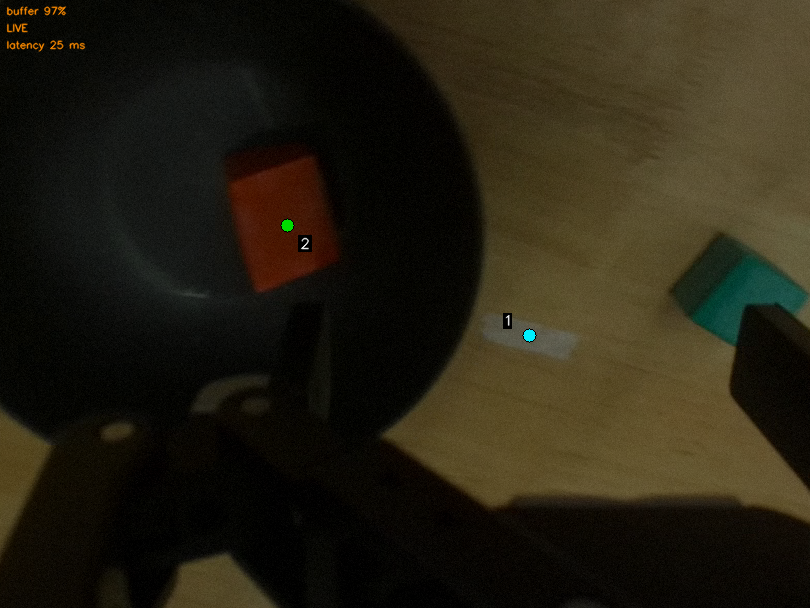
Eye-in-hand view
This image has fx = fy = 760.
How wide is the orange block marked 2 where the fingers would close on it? I'd estimate 3.4 cm.
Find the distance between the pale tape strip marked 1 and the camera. I'd say 31.4 cm.
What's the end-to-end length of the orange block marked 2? Somewhere around 4.8 cm.
